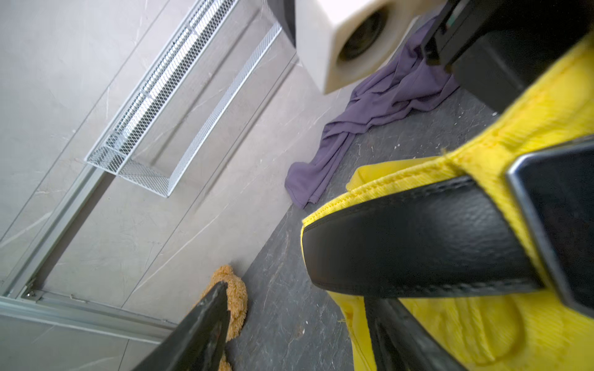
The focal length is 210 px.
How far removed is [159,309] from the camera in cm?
55.2

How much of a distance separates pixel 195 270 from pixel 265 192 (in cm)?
27.0

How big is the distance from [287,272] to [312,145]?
0.326 m

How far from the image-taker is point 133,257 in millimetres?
498

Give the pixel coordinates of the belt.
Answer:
(418, 237)

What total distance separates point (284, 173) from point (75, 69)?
1.513 feet

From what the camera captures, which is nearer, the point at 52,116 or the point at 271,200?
the point at 52,116

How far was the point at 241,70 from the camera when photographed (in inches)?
18.59

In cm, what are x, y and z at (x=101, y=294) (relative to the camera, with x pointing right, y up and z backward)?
(-46.2, -26.2, -49.2)

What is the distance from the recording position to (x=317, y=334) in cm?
34.0

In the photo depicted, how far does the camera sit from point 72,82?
1.244ft

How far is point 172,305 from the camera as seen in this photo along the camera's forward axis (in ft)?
1.842

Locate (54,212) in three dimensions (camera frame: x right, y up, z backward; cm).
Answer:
(-47.2, -6.5, -40.4)

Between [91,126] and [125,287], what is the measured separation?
0.359 meters

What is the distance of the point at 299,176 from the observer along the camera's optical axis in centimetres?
55.1

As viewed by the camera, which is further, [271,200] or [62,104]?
[271,200]

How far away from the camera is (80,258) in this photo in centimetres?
45.8

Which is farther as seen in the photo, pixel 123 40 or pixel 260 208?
pixel 260 208
